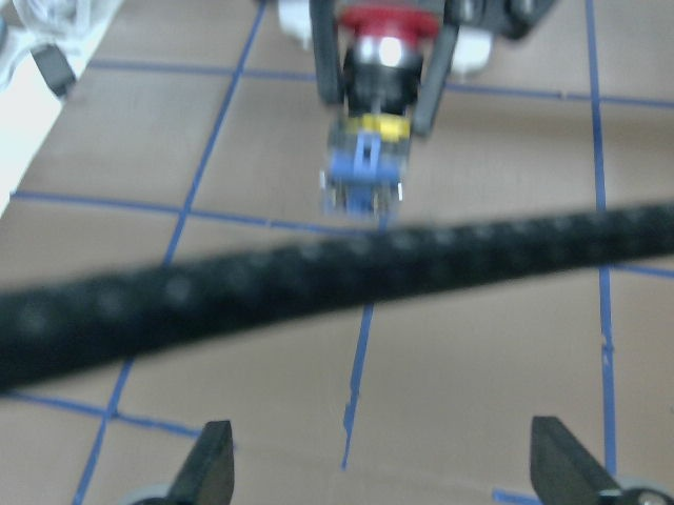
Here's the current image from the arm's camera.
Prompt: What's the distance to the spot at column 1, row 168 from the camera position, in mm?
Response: It's roughly 700 millimetres from the lens.

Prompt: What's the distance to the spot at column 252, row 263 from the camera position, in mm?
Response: It's roughly 103 millimetres from the lens.

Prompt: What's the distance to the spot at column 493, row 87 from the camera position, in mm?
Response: It's roughly 636 millimetres from the lens.

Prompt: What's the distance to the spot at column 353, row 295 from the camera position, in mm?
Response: It's roughly 111 millimetres from the lens.

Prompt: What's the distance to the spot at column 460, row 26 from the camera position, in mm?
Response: It's roughly 216 millimetres from the lens.

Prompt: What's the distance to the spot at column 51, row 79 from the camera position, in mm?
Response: It's roughly 765 millimetres from the lens.

